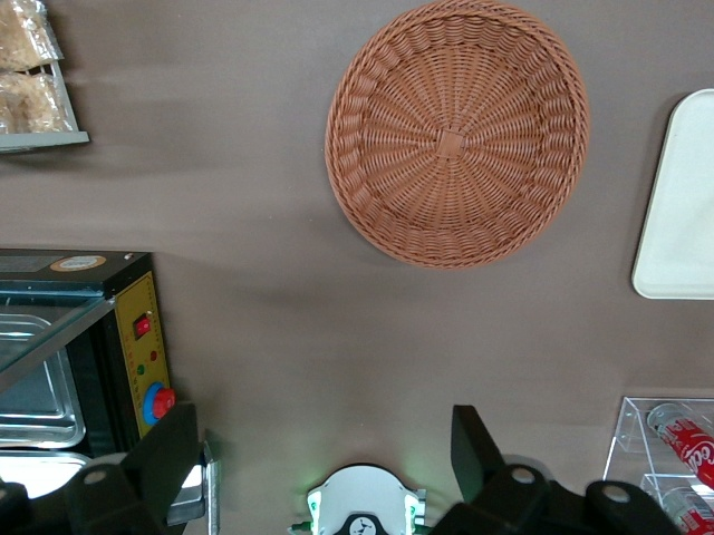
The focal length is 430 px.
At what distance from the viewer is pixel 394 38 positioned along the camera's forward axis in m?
0.46

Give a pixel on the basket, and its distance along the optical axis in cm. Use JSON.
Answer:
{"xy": [456, 135], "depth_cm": 52.4}

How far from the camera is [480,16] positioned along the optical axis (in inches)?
17.46

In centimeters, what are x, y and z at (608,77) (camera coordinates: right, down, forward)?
(29.3, -23.1, 50.6)

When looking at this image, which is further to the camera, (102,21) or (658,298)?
(658,298)

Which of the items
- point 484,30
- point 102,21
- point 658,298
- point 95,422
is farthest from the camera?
point 658,298

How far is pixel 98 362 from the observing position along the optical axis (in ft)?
1.67

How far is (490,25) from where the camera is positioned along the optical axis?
45.3 centimetres

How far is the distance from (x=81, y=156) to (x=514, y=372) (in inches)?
26.49

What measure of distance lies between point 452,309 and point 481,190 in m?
0.17

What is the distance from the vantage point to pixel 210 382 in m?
0.67

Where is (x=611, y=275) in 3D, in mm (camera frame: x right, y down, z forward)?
(346, 4, 591)

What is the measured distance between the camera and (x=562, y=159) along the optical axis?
494 millimetres

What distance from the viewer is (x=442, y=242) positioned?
1.813 feet

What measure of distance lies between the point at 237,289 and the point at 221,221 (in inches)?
3.93

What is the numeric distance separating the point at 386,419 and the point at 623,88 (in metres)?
0.56

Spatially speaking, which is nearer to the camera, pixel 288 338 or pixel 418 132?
pixel 418 132

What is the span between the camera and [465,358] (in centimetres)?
64.4
